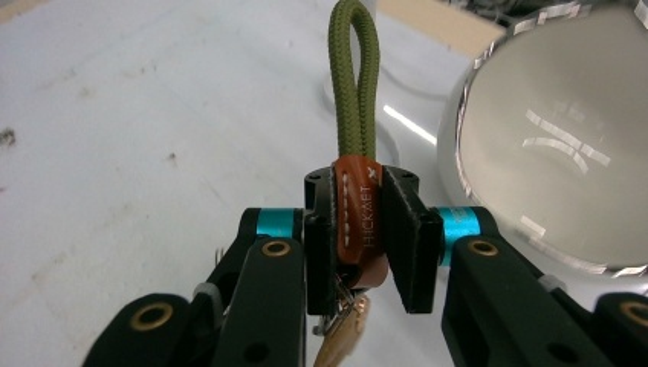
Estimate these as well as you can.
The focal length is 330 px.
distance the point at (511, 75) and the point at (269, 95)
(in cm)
~18.5cm
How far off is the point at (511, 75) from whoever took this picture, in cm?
18.9cm.
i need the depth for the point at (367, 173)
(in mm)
About 105mm from the camera.
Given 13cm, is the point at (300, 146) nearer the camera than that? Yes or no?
No
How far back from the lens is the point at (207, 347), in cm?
Maybe 5.9cm.
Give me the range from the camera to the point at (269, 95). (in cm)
Approximately 29.0cm.
